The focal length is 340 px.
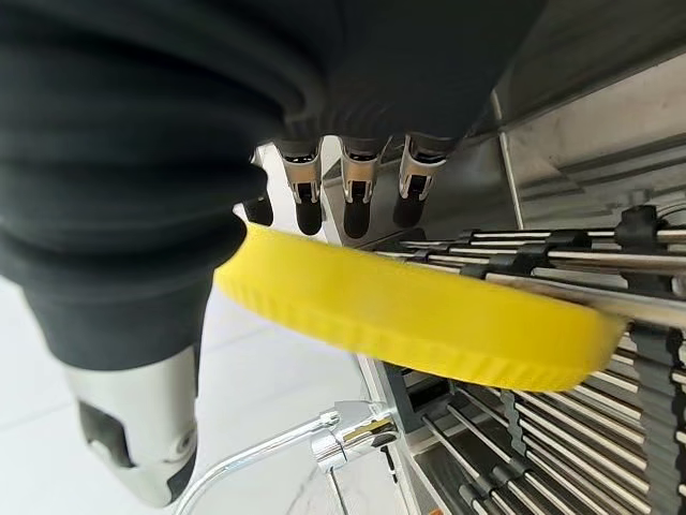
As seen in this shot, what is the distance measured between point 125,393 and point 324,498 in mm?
676

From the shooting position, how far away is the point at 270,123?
6.1 cm

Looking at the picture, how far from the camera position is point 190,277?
6.0 cm

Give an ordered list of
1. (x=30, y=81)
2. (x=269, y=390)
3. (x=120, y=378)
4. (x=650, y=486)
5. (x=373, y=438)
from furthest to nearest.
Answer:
1. (x=269, y=390)
2. (x=373, y=438)
3. (x=650, y=486)
4. (x=120, y=378)
5. (x=30, y=81)

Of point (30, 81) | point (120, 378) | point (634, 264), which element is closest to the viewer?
point (30, 81)

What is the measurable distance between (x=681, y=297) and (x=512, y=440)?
22.0 cm

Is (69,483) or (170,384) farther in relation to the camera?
(69,483)

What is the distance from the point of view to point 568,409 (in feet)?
0.768

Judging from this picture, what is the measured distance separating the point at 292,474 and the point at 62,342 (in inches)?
25.06

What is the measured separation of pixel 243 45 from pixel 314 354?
538 millimetres

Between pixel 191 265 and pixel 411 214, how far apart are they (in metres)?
0.152

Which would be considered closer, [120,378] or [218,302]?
[120,378]

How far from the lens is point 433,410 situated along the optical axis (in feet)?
1.297

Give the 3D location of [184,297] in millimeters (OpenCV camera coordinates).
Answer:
(-26, 4, 64)

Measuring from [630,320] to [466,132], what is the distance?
0.123 meters

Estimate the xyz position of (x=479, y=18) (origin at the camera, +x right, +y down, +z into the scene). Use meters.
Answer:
(0.026, -0.043, 0.057)

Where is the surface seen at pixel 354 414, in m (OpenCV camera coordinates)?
(0.038, 0.177, 0.436)

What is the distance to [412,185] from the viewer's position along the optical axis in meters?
0.170

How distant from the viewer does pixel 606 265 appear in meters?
0.148

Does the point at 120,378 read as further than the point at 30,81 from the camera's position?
Yes

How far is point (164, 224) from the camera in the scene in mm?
51

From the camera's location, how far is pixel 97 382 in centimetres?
6.2

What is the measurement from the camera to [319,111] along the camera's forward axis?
0.074m
